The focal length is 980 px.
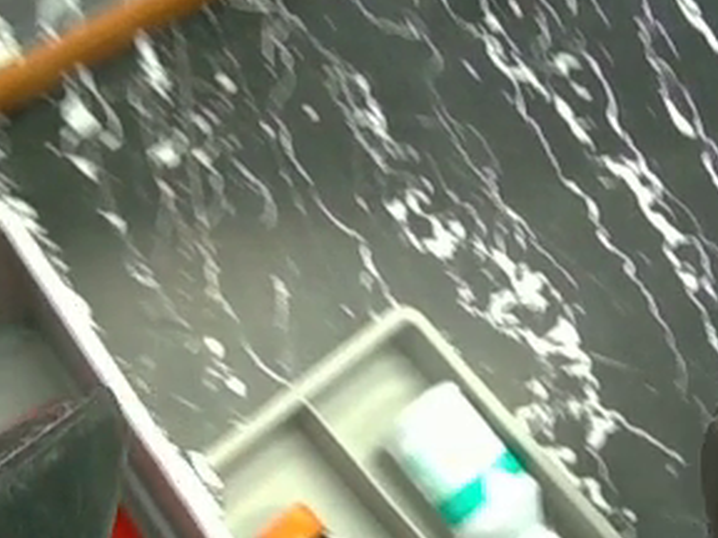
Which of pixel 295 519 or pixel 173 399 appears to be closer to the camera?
pixel 295 519

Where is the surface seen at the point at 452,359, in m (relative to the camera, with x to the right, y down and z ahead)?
(0.044, 0.043, 0.459)

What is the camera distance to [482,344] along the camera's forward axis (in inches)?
19.84

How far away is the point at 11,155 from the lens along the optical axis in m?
0.50

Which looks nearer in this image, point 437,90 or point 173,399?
point 173,399

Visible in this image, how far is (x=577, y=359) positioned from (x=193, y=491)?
0.25 metres

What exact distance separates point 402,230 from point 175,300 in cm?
12.4

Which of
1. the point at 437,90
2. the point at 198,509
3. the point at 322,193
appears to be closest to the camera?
the point at 198,509

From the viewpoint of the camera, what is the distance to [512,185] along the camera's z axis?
0.55 metres

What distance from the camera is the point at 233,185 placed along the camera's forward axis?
517 mm

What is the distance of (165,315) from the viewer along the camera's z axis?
482 mm

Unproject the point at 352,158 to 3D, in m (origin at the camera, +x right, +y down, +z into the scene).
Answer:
(-0.003, -0.060, 0.536)

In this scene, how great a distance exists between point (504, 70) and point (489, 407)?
22.2cm

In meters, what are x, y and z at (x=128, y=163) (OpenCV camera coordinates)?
(-0.118, -0.054, 0.512)

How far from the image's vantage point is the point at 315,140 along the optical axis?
1.760ft

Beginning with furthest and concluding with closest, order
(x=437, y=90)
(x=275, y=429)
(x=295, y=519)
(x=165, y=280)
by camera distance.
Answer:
(x=437, y=90)
(x=165, y=280)
(x=275, y=429)
(x=295, y=519)

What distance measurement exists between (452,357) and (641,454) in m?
0.12

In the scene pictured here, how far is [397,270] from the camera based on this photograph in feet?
1.68

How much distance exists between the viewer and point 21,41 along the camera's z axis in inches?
20.89

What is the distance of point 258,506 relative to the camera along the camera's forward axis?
0.45 m

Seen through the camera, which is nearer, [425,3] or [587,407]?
[587,407]

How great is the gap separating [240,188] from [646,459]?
0.832 ft

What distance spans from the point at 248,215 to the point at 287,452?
127 millimetres
